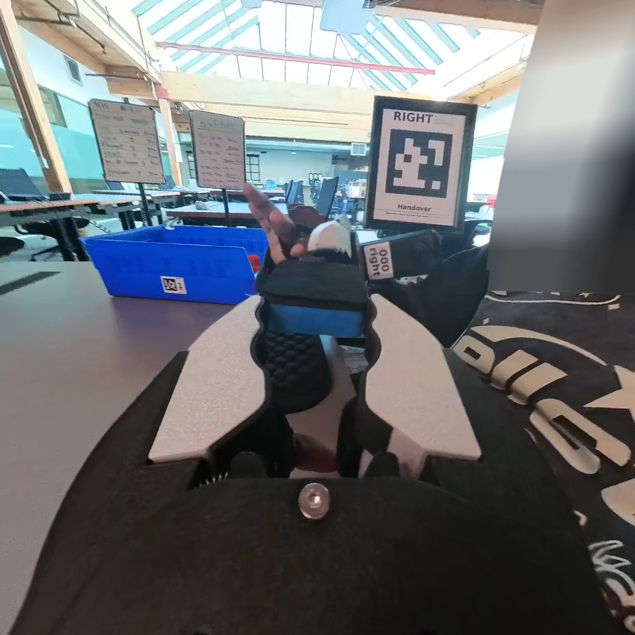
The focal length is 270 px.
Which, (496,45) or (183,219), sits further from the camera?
(496,45)

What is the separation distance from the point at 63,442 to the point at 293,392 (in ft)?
0.603

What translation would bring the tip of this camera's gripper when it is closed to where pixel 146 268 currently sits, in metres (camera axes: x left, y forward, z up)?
(0.285, 0.302, 0.072)

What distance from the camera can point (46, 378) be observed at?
276 millimetres

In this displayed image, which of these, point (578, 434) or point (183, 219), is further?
point (183, 219)

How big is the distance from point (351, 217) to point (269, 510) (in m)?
4.899

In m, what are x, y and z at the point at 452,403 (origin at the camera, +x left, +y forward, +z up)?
(-0.037, 0.072, -0.023)

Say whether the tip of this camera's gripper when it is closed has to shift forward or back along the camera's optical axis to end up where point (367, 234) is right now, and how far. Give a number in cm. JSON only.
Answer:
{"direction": "forward", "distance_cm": 83.4}

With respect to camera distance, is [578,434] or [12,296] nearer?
[578,434]

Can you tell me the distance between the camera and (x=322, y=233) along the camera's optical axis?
0.595 ft

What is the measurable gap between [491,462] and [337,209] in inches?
207.64

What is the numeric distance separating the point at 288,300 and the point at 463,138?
30.01 inches

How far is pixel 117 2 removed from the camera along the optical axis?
13.878 feet

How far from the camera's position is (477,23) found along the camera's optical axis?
3.394 meters

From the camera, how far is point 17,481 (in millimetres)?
181

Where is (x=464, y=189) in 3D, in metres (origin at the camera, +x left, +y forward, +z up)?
(-0.359, 0.650, 0.312)

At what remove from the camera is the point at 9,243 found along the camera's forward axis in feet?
7.098

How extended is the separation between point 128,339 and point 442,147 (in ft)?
2.505

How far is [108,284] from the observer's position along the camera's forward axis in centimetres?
47.2

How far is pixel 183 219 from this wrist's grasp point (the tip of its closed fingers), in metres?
1.924

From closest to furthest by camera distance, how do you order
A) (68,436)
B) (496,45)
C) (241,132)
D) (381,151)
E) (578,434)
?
1. (578,434)
2. (68,436)
3. (381,151)
4. (241,132)
5. (496,45)

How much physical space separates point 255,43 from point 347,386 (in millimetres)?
7103

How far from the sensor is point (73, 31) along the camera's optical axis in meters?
4.305

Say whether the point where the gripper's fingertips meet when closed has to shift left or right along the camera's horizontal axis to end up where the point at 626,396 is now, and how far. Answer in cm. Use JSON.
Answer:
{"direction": "right", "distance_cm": 20.3}

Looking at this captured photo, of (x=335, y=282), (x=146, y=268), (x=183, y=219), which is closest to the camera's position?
(x=335, y=282)

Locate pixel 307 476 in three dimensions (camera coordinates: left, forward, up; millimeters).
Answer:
(7, 195, -116)

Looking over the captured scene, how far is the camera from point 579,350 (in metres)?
0.206
